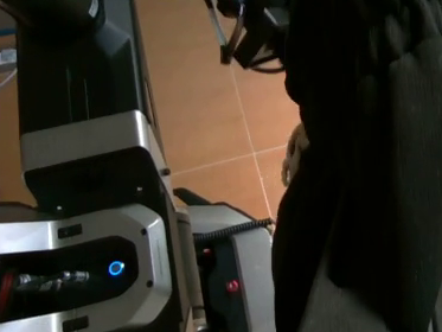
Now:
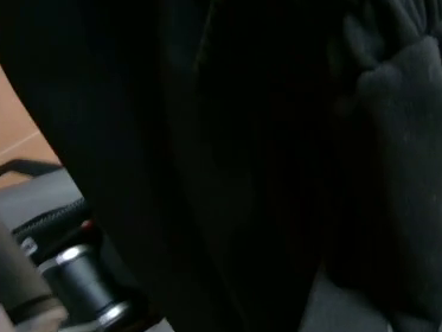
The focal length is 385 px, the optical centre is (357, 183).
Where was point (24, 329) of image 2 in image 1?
[188, 324]
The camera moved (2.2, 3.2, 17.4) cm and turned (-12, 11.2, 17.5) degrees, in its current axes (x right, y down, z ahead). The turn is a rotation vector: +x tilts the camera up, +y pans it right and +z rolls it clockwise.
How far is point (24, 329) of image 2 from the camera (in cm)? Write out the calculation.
In image 1: (188, 324)
Lens distortion: too large to triangulate
Depth ≈ 35.5 cm
